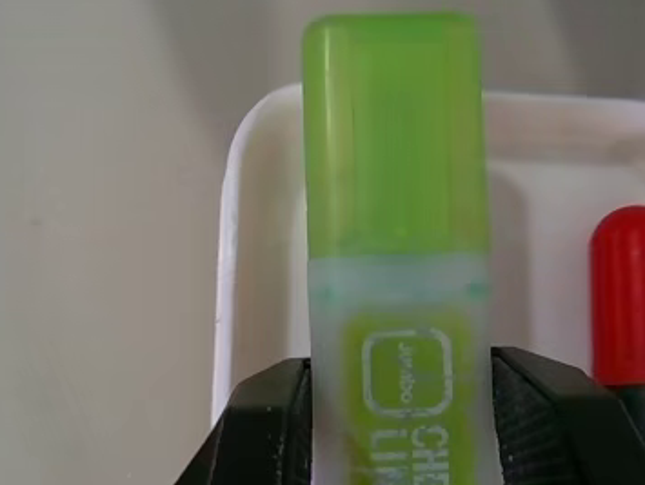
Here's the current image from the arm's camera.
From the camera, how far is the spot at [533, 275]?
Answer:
Approximately 0.154 meters
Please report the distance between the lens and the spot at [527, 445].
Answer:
Approximately 0.079 meters
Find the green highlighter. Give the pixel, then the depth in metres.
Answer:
[398, 405], 0.090 meters
